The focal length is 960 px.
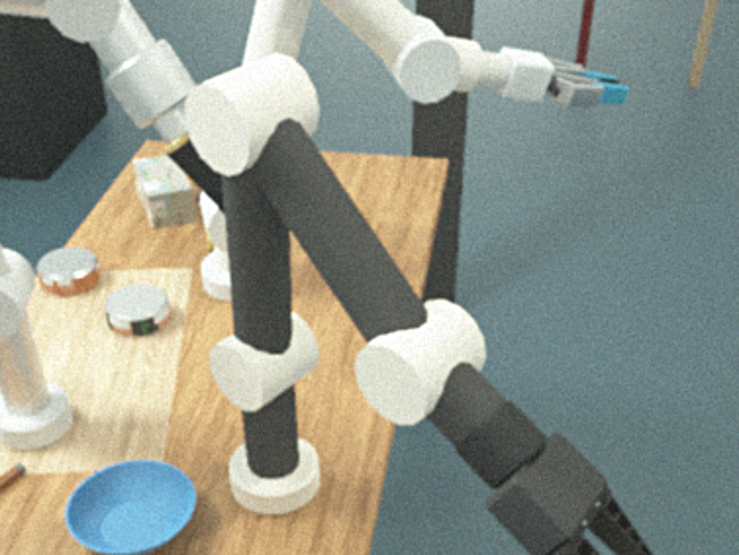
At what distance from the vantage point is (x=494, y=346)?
2.68 m

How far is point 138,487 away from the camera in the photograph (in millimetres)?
1010

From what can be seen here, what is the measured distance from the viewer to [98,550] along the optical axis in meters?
0.91

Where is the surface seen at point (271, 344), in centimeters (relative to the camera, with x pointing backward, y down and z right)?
(-89.4, 6.3, -9.3)

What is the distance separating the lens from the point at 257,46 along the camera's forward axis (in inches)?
46.59

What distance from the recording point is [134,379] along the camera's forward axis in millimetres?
1187

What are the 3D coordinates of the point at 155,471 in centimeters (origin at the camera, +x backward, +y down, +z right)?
(-101.1, 20.9, -23.2)

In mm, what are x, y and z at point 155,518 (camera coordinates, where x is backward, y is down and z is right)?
(-982, 254, -226)

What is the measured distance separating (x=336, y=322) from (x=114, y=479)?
39.7cm

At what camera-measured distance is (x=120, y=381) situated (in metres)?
1.18

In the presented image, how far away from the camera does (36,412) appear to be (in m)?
1.07

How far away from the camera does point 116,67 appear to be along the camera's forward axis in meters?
0.92

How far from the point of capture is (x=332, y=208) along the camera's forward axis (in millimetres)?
762

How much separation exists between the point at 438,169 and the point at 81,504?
3.002ft

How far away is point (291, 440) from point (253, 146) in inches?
13.58
